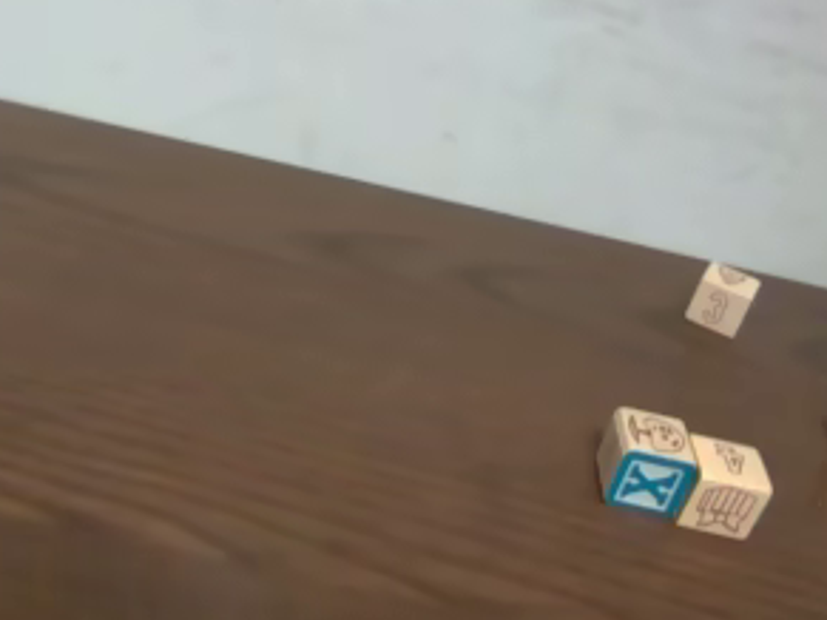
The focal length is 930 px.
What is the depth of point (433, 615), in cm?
31.7
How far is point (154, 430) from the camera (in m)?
0.37
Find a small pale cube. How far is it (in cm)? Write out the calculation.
Pixel: (728, 501)
Edge pixels: (718, 532), (735, 445)
Size in the image = √((735 - 718)² + (532 - 445)²) = 89 px
Real size ≈ 3.6 cm
Depth = focal length · real size / size in the image = 930 · 3.6 / 89 = 37.6 cm
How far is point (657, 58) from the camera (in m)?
0.56
